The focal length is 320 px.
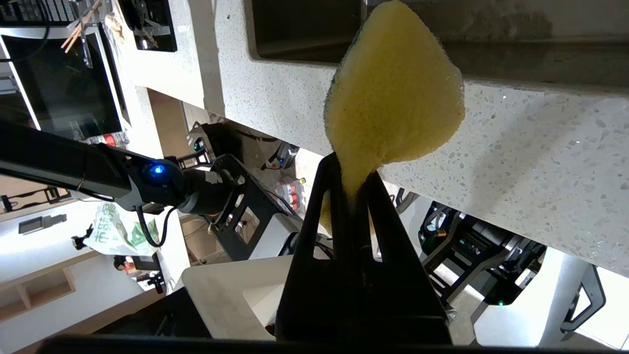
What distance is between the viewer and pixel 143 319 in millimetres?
266

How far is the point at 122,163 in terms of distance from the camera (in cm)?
45.9

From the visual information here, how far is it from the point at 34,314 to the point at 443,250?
17.058 feet

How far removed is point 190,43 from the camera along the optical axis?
0.592 meters

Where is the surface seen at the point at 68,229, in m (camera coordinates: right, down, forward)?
(-2.265, 0.489, 2.880)

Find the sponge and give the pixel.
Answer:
(393, 93)

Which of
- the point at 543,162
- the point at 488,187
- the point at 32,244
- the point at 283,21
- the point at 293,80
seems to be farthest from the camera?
the point at 32,244

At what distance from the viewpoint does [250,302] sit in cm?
32.8

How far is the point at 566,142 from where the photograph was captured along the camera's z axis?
184 millimetres

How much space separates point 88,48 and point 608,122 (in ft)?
4.441

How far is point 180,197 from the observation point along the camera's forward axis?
54.0cm

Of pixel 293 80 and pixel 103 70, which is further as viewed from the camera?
pixel 103 70

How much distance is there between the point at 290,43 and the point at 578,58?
0.341 m

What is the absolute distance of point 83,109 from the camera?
120.3 cm

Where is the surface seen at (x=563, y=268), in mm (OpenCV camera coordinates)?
(597, 221, 757)

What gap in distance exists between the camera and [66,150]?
0.403 meters

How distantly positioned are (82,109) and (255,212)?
41.01 inches

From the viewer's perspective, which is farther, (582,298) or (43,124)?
(43,124)
